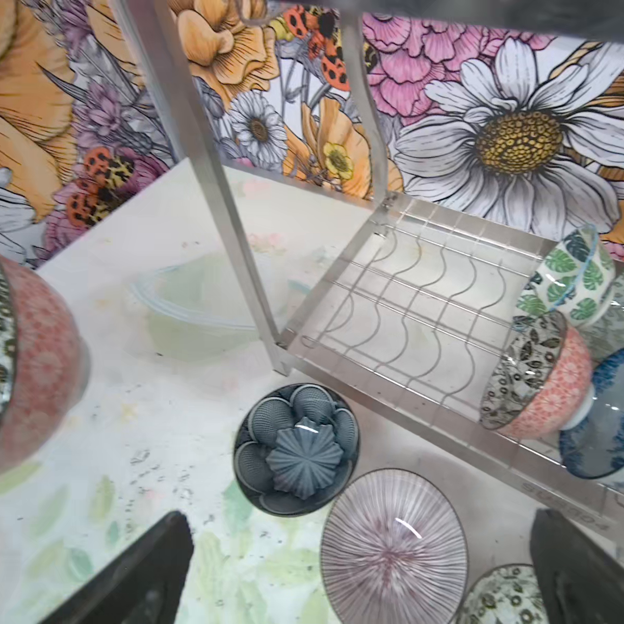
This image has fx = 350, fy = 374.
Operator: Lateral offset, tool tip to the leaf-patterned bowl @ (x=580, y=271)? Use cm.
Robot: Right 20.4 centimeters.
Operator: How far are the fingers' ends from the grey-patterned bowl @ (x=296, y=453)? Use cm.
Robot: 27.8 centimeters.
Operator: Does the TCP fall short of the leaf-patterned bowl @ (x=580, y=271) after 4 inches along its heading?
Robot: Yes.
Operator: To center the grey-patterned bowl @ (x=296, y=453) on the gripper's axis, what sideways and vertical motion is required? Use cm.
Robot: Left 6.3 centimeters and down 17.8 centimeters.
